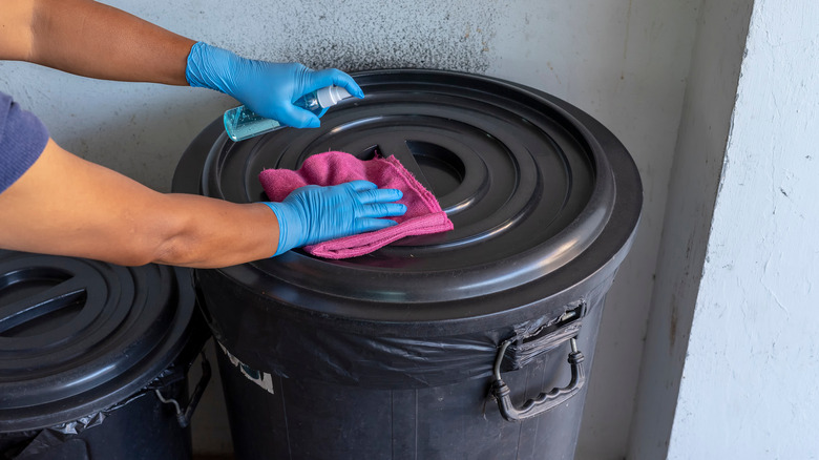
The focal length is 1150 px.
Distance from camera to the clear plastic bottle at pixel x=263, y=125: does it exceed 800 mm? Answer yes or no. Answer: Yes
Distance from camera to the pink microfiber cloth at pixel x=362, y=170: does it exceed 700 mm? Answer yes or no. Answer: Yes
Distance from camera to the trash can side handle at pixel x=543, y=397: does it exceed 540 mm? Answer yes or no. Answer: Yes
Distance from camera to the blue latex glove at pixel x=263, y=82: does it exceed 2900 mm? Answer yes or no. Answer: No
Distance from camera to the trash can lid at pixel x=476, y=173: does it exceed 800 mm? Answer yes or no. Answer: Yes
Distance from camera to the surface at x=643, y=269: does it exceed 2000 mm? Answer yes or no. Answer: No
